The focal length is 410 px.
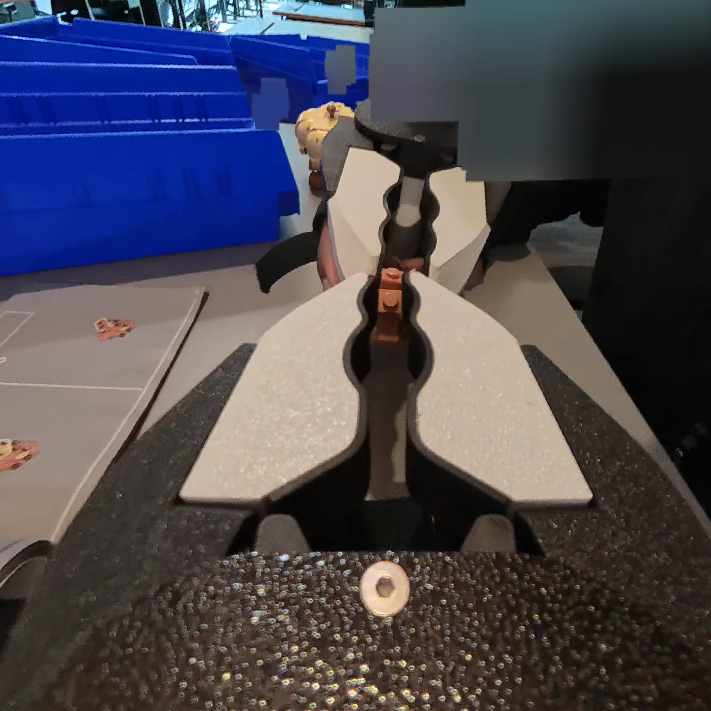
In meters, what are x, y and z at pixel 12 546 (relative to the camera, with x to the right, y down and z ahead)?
(-0.121, 0.066, 0.167)

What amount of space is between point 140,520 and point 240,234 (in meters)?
0.323

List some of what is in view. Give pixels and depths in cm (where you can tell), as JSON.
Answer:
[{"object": "open instruction booklet", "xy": [38, 404], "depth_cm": 24.0}, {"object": "small tan model", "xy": [321, 131]}]

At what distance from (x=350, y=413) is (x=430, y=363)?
0.073 feet

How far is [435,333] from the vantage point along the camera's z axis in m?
0.097

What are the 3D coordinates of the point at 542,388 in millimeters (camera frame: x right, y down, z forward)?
(38, 6, 81)

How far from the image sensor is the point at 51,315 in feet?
0.955

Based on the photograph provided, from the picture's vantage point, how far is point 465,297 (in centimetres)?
32.5

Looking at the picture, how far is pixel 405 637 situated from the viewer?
4.9cm

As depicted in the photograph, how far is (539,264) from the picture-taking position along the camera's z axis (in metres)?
0.360

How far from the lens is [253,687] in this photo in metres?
0.047

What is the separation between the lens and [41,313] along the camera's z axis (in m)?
0.292

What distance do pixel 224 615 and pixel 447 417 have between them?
0.044m

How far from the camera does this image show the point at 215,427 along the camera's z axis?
0.078m

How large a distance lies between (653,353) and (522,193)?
0.556 feet
